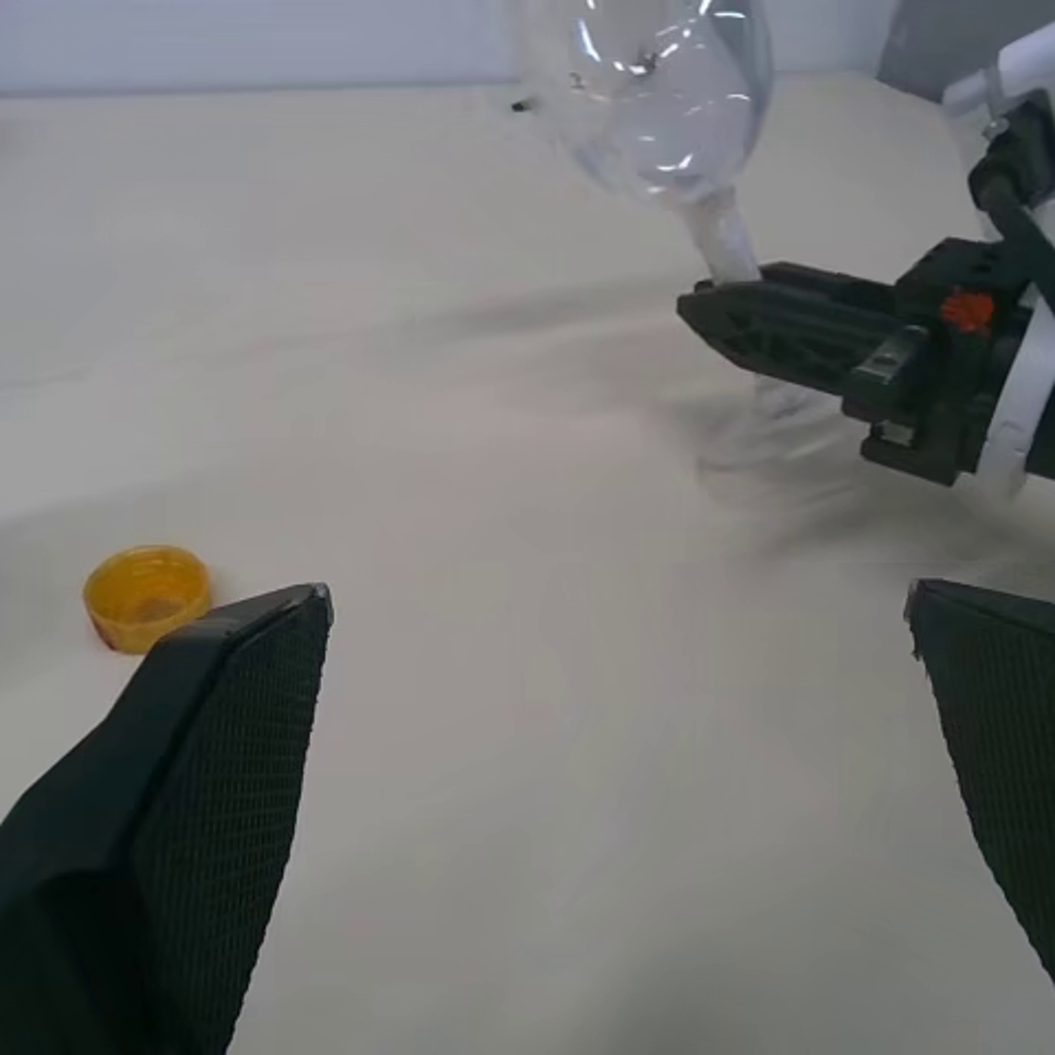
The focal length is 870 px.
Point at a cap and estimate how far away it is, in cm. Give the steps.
Location: (150, 596)
Endpoints: (92, 627), (198, 559)
Span in pixels = √((198 − 92)² + (627 − 559)²) = 126 px
Real span ≈ 3.4 cm
Distance from the camera = focal length × real span ÷ span in pixels = 870 × 3.4 ÷ 126 = 23.5 cm
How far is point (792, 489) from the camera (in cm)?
32.2
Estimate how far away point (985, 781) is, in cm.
8.7
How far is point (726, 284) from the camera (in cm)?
27.3
